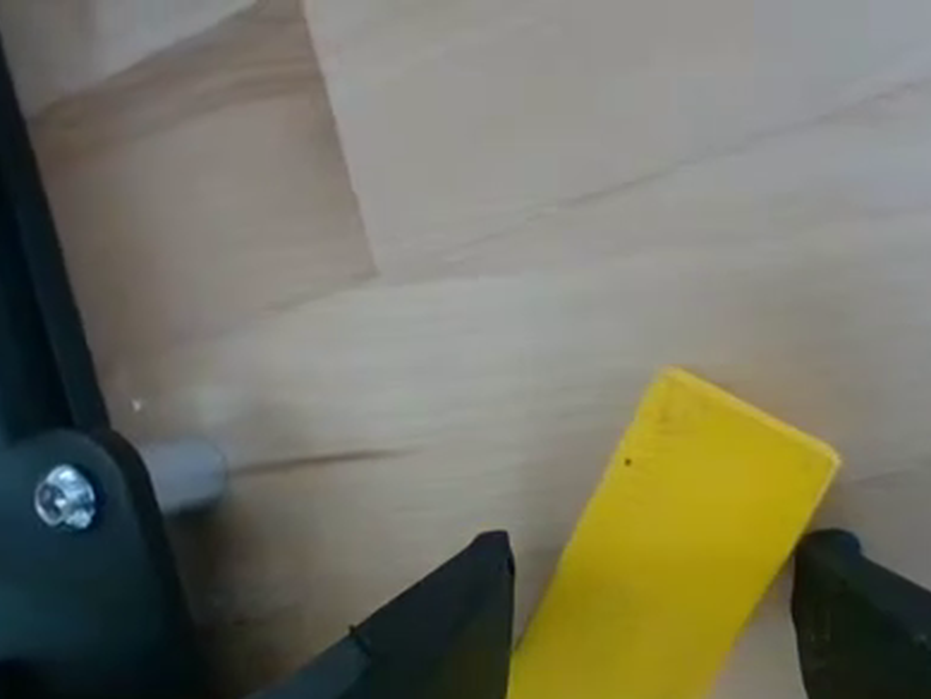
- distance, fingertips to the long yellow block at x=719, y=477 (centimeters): 2.4
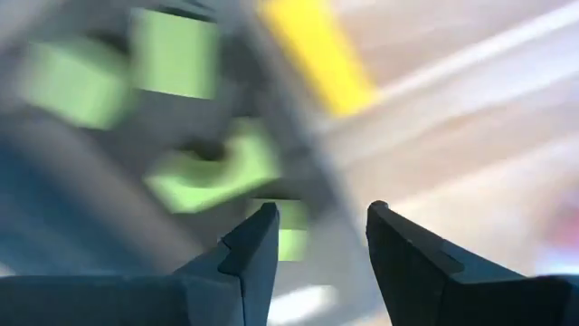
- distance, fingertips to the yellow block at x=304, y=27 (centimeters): 10.2
